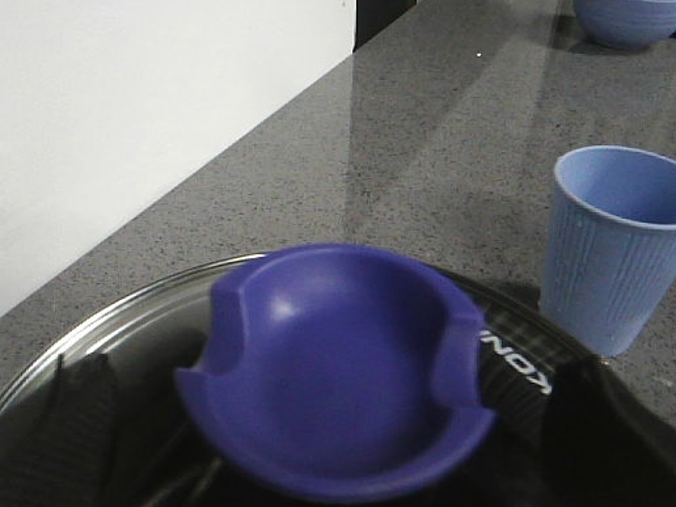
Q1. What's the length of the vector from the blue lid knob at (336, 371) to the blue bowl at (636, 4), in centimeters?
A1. About 73.6cm, straight-line.

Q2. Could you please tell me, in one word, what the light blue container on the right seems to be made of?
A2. Plastic

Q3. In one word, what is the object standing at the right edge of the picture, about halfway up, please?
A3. Cup

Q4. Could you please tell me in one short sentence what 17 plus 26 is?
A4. 17 plus 26 is 43.

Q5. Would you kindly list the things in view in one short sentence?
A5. There is a dark round object with a purple-blue piece on it, a light blue cup, part of another blue container, a speckled grey surface and a white surface.

